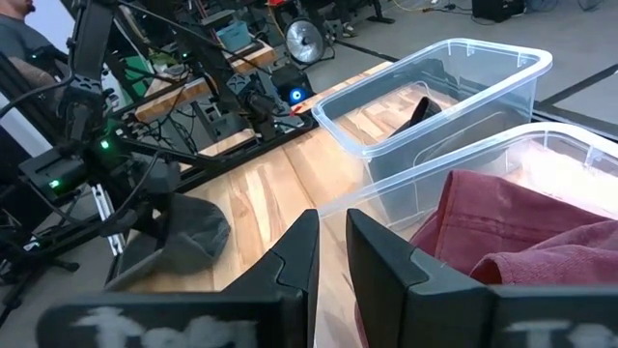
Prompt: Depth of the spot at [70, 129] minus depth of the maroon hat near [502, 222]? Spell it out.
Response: One hundred ninety-nine millimetres.

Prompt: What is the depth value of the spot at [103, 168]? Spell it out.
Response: Five hundred one millimetres.

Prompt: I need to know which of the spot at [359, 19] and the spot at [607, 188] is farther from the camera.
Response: The spot at [359, 19].

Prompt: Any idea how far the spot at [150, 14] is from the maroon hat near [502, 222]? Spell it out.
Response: Five hundred ninety-seven millimetres.

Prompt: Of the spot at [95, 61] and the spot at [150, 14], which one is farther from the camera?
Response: The spot at [150, 14].

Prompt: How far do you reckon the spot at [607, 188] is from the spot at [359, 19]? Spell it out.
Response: Four thousand nine hundred seventy-three millimetres.

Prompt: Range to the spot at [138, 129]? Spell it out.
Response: One thousand six hundred one millimetres.

